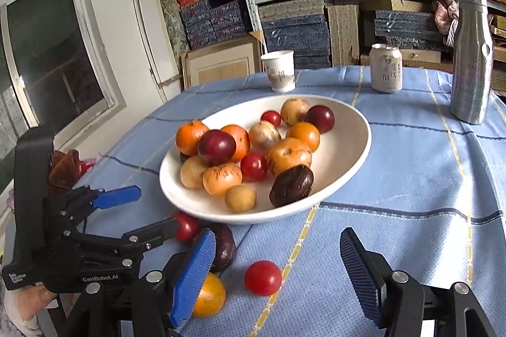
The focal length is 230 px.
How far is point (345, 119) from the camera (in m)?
0.284
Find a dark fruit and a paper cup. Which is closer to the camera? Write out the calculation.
Dark fruit: pixel (224, 247), depth ≈ 17.3 cm
Paper cup: pixel (278, 70), depth ≈ 44.7 cm
Depths: 17.3 < 44.7
Closer to the camera: dark fruit
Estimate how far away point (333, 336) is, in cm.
12.0
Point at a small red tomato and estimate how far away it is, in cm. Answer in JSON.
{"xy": [262, 277], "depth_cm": 14.6}
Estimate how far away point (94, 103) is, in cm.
102.3
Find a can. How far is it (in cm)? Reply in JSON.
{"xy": [385, 67], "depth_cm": 35.4}
